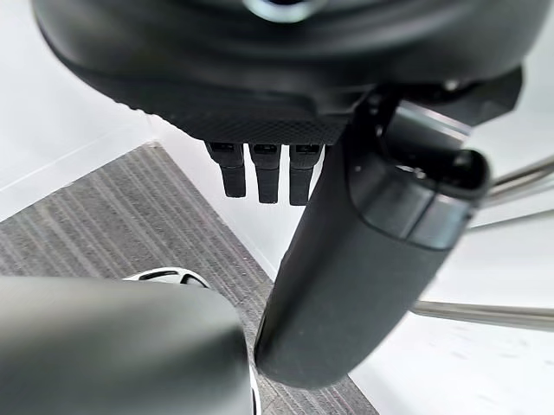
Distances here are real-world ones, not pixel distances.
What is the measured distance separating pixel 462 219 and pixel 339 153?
0.090 feet

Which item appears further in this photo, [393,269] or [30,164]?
[30,164]

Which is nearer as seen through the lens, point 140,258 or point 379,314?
point 379,314

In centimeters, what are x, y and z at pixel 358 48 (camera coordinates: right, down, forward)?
(1.2, -2.8, 4.2)

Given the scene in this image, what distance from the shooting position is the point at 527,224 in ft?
0.370

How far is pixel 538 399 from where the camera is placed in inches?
6.83

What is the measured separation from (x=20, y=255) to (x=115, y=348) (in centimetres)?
68.4

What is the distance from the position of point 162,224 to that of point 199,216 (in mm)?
85

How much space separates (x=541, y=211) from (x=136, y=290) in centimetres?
15.8

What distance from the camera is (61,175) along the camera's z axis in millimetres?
517

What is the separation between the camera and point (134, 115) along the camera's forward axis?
49.5 centimetres

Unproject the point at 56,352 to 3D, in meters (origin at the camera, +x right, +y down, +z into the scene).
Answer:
(-0.049, 0.028, 0.054)

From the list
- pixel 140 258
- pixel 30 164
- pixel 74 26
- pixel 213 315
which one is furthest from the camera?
pixel 140 258

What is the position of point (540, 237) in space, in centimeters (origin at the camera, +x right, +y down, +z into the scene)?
(11.2, 0.8, 11.2)

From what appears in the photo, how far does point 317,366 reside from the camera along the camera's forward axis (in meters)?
0.079

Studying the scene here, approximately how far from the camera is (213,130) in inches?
2.77

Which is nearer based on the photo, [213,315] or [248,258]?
[213,315]

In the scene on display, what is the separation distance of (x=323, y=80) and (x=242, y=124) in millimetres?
27

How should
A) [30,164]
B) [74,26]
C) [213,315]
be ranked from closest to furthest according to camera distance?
[74,26] < [213,315] < [30,164]

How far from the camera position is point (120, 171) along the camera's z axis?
0.604 metres

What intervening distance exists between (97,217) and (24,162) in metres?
0.178

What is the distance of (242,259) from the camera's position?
633 millimetres

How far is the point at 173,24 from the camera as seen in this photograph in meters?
0.041
